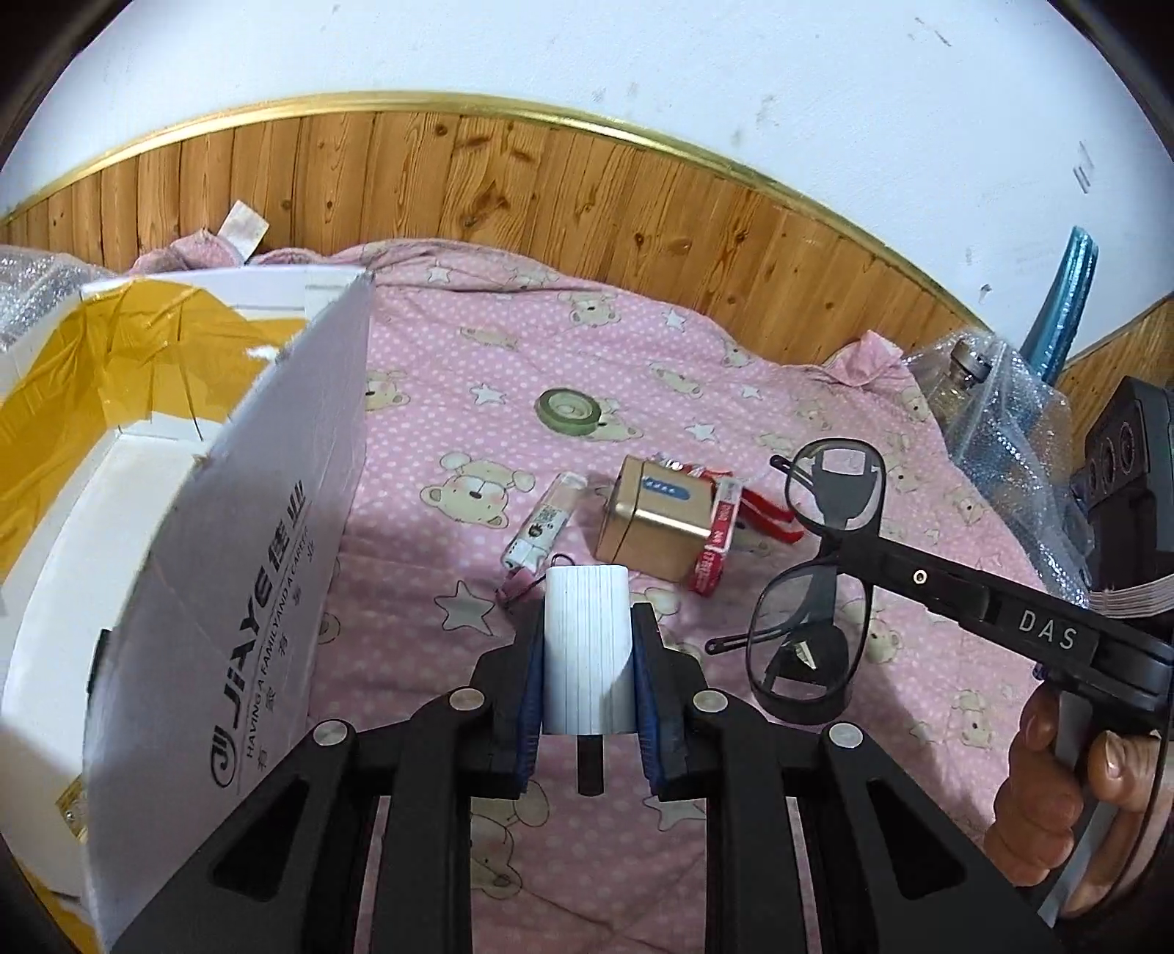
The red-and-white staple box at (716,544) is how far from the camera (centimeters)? I'd estimate 22.8 centimeters.
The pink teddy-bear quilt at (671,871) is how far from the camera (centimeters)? I'd estimate 13.6 centimeters.
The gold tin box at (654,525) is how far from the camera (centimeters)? I'd estimate 22.5 centimeters.
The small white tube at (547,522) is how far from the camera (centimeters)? I'd estimate 24.8 centimeters.
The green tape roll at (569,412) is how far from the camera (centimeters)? I'd estimate 34.0 centimeters.
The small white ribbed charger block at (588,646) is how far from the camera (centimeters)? I'd estimate 10.0 centimeters.
